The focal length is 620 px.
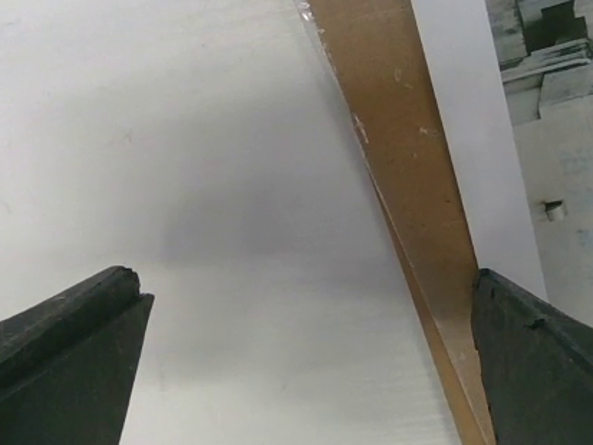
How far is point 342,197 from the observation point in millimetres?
151

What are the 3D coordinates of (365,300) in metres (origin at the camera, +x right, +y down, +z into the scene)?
(0.018, 0.020, 0.163)

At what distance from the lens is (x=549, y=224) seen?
0.141 meters

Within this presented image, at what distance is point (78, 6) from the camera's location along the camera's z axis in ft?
0.481

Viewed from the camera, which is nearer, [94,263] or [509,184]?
[509,184]

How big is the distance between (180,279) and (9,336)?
75mm

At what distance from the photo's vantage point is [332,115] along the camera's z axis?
0.469ft

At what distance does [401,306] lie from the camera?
6.32 inches

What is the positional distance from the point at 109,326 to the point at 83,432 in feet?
0.069

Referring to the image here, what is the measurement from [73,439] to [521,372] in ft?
0.261

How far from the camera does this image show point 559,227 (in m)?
0.141

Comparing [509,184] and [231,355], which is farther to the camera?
[231,355]

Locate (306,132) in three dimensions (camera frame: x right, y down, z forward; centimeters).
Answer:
(0.3, -2.1, 14.6)

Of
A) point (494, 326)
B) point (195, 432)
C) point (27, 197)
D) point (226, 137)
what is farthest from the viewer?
point (195, 432)

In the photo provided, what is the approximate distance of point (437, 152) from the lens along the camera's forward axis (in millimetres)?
141

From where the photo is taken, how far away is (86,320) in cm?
11.6

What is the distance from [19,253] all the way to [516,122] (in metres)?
0.141

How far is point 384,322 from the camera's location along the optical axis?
16.4cm

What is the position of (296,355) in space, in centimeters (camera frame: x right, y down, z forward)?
(0.0, 3.7, 17.6)

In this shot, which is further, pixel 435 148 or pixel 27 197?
pixel 27 197

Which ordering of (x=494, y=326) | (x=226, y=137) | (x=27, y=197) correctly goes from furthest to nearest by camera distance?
(x=27, y=197) > (x=226, y=137) > (x=494, y=326)

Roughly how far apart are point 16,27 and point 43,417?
9.9 centimetres

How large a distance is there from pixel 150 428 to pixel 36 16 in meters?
0.129
